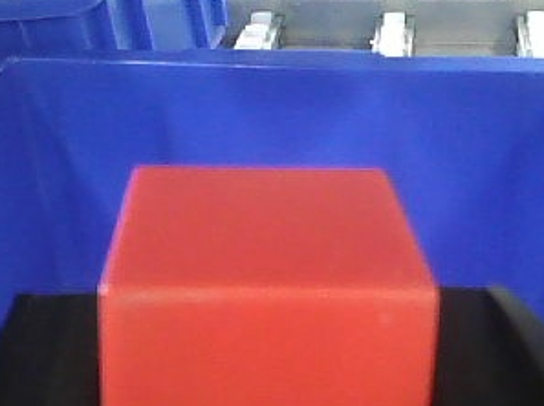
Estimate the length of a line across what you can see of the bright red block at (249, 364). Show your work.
True span ≈ 3.6 cm
Edge pixels: (101, 364), (433, 364)
Span in pixels = 433 - 101 = 332 px
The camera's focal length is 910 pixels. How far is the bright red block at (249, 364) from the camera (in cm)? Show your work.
Distance from the camera = focal length · true span / span in pixels = 910 · 3.6 / 332 = 9.9 cm
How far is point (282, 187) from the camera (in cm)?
11.9
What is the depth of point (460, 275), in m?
0.55
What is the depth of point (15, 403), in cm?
8.9
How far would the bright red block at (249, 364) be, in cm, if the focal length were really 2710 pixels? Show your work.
Distance from the camera = focal length · true span / span in pixels = 2710 · 3.6 / 332 = 29.4 cm
